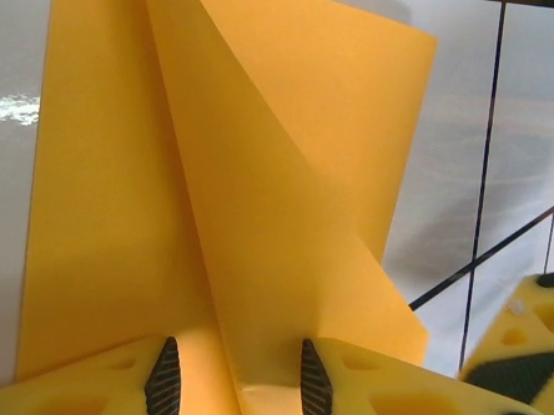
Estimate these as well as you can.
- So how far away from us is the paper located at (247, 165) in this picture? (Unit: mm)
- 87mm
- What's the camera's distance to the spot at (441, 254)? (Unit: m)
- 0.178m
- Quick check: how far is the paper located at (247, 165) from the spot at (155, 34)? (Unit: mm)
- 27mm
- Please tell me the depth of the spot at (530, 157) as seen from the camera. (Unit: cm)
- 22.7cm
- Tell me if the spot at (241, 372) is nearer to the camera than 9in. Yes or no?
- yes
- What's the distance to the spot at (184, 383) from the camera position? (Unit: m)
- 0.099m
